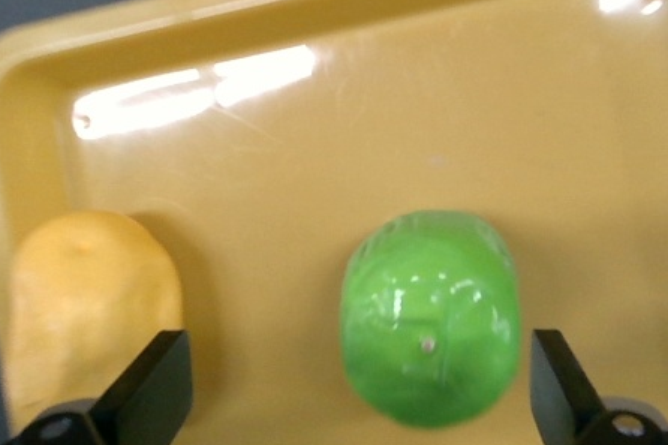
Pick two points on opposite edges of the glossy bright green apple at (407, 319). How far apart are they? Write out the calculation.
Physical size ≈ 6.0 cm
Edge pixels: (340, 319), (520, 319)
Size in the image = 520 - 340 = 180 px
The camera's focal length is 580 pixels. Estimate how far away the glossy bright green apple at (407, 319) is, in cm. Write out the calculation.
Distance = focal length × physical size / size in the image = 580 × 6.0 / 180 = 19.3 cm
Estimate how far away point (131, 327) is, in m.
0.200
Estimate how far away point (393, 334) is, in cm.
18.5
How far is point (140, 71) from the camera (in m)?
0.258
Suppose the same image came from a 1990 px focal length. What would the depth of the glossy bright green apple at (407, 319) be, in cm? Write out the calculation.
Distance = focal length × physical size / size in the image = 1990 × 6.0 / 180 = 66.3 cm
